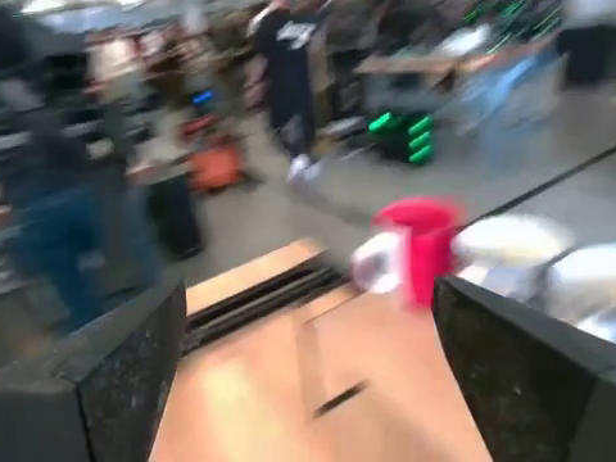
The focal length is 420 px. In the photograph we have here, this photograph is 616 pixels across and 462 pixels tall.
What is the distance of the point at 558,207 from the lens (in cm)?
265.9

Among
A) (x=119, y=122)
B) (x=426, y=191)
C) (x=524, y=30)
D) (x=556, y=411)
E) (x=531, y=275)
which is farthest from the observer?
(x=524, y=30)

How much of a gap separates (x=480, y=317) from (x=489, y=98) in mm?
3809

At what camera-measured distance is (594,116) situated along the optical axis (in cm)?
412.9

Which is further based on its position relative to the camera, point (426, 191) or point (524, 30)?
point (524, 30)

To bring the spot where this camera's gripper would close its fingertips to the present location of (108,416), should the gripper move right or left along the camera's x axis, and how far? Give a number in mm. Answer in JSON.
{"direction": "left", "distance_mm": 32}

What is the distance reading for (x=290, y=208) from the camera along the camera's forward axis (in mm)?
3319

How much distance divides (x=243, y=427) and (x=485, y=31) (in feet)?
12.442

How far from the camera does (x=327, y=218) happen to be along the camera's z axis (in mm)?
3077

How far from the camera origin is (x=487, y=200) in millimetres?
2939

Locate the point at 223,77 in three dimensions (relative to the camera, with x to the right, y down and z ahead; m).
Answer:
(-0.968, -1.756, 4.675)

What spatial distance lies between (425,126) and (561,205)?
133.3 centimetres

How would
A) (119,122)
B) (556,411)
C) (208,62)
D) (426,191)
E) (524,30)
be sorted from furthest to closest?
(208,62) → (524,30) → (426,191) → (119,122) → (556,411)

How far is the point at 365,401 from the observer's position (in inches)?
22.04

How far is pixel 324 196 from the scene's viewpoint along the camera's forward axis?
11.277 ft

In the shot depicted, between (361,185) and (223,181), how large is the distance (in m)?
1.249

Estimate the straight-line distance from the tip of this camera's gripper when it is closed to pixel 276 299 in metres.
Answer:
0.672

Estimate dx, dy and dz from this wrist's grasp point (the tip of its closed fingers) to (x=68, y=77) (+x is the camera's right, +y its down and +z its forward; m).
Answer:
(-0.237, -0.170, 0.279)

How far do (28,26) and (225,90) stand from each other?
181.63 inches

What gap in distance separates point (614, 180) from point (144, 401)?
3.458m

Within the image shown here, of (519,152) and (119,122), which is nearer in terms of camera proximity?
(119,122)

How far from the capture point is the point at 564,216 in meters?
2.554

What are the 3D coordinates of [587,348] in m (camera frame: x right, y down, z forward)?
(0.047, 0.020, 0.074)

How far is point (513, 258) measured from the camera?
365mm

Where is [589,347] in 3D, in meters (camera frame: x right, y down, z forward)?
(0.046, 0.019, 0.073)

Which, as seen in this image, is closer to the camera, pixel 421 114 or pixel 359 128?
pixel 421 114

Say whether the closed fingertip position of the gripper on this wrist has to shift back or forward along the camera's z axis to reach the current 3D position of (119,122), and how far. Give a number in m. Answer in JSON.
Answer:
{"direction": "forward", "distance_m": 0.300}
